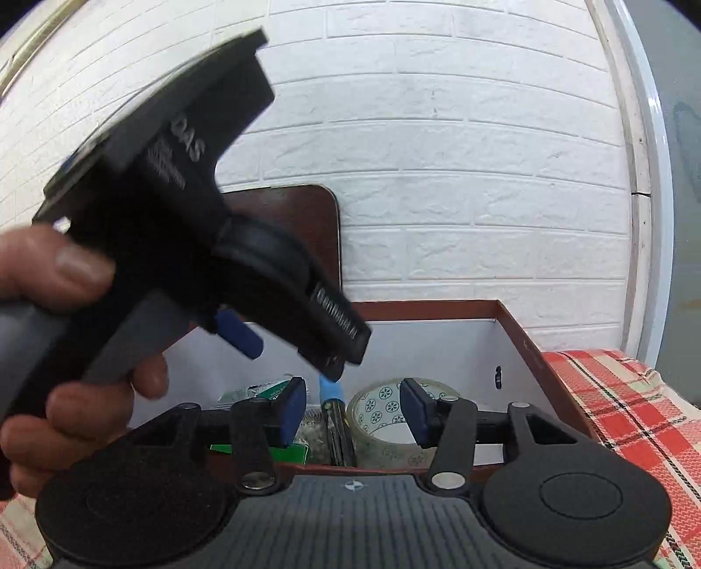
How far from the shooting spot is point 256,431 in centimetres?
7.6

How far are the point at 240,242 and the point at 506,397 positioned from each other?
21.1 centimetres

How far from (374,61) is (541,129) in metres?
0.263

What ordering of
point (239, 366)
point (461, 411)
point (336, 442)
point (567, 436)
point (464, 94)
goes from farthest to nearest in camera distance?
point (464, 94), point (239, 366), point (336, 442), point (461, 411), point (567, 436)

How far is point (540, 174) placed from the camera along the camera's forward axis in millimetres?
385

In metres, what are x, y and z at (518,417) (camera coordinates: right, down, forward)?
(0.045, 0.031, 0.080)

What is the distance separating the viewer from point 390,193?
0.413m

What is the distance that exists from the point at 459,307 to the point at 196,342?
24.4 centimetres

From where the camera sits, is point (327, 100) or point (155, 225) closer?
point (155, 225)

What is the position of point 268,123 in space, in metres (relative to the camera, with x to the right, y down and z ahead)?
(-0.126, -0.264, 0.400)

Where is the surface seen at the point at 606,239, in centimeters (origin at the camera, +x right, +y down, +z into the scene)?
(39.6, -10.8, 39.3)

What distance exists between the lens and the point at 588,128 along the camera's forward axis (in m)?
0.354

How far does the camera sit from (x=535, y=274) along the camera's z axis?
16.56 inches

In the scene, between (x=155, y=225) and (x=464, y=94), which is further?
(x=464, y=94)

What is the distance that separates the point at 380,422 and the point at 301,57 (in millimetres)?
489

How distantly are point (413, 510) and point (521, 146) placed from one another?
18.86 inches

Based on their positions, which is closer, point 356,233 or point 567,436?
point 567,436

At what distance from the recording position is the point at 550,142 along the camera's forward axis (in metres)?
0.370

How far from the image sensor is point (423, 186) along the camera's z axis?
1.335 feet

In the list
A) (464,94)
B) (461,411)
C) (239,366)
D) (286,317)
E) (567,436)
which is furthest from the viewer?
(464,94)

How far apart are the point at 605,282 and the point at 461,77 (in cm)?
38.6

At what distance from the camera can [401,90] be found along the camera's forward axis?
0.375m

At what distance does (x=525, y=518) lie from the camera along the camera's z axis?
42mm
